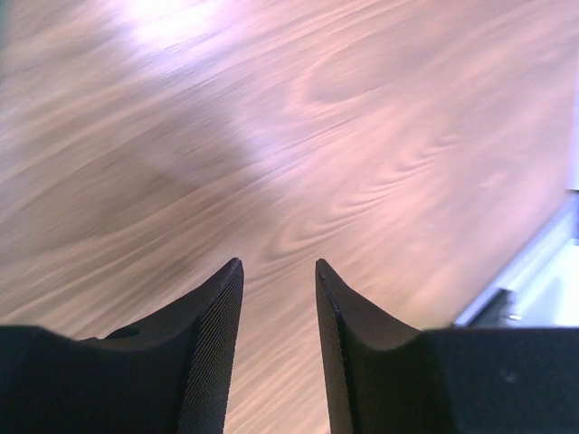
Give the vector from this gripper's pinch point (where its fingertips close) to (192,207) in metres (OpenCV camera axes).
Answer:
(-0.039, -0.025, 0.013)

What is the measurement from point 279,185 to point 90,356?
150mm

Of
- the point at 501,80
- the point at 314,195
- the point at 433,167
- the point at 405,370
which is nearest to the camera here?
the point at 405,370

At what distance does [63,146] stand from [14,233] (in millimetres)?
36

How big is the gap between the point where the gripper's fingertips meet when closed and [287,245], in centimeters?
5.2

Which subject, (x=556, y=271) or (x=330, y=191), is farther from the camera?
(x=556, y=271)

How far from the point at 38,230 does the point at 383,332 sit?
12.8cm

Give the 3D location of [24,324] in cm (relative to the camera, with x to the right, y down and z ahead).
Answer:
(-10.3, 4.0, 13.5)

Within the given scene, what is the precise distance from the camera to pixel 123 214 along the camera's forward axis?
14.6 centimetres

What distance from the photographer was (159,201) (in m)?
0.153

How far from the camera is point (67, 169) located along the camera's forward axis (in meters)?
0.130

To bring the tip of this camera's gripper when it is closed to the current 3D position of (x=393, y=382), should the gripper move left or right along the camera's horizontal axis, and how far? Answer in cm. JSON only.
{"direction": "right", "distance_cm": 1.9}

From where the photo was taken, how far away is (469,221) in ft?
1.036

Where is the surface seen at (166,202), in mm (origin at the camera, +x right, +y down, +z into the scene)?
(-55, -8, 155)

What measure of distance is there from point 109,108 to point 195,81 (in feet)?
0.119

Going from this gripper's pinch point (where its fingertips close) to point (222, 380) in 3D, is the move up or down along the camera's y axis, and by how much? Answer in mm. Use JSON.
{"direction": "down", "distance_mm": 28}

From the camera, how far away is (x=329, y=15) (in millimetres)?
179

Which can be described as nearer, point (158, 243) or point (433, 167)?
point (158, 243)

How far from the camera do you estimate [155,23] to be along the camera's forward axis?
0.134 metres

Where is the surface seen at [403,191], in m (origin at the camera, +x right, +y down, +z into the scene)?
(0.079, -0.021, 0.250)

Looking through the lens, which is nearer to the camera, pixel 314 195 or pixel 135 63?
pixel 135 63

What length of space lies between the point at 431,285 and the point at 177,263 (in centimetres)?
22.6

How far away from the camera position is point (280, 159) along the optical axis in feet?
0.601

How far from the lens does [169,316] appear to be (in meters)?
0.084

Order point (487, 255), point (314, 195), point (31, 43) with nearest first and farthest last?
point (31, 43) → point (314, 195) → point (487, 255)

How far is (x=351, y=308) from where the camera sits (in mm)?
89

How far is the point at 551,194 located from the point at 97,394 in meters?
0.500
